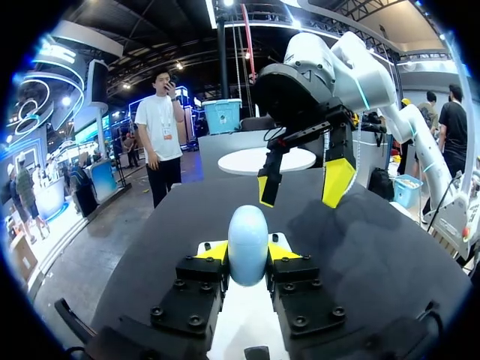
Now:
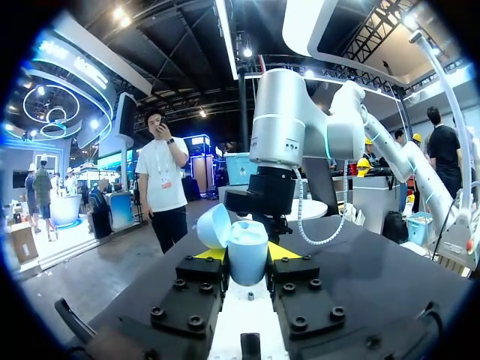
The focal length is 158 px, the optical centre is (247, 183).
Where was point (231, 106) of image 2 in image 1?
[209, 56]
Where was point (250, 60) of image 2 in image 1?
[231, 9]
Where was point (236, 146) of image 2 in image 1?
[215, 95]
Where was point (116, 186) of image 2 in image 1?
[95, 156]
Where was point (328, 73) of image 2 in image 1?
[317, 25]
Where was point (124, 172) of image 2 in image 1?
[101, 140]
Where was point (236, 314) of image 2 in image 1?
[229, 306]
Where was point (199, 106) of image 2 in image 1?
[176, 59]
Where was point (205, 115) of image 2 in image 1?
[181, 67]
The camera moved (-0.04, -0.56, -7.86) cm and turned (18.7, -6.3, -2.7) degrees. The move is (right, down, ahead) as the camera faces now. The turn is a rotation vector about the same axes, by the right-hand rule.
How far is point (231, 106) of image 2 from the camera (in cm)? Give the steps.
Same point in image 1: (209, 56)
Lens distortion: too large to triangulate
Depth ≈ 553.6 cm
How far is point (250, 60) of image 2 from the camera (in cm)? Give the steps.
Same point in image 1: (231, 9)
Lens distortion: too large to triangulate
Depth ≈ 246.2 cm
